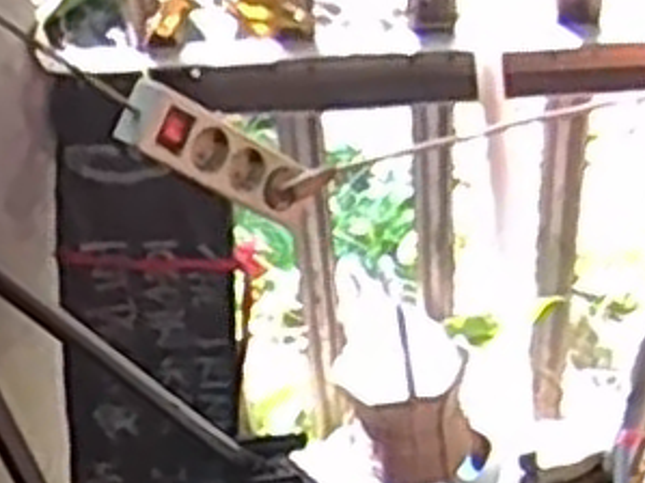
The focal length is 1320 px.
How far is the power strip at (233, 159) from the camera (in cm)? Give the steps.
Edge pixels: (125, 106), (307, 203)
Real span ≈ 17.6 cm
Span in the image = √((307 − 125)² + (203 − 106)²) = 206 px
Depth = focal length × real span ÷ span in the image = 1320 × 17.6 ÷ 206 = 112.8 cm
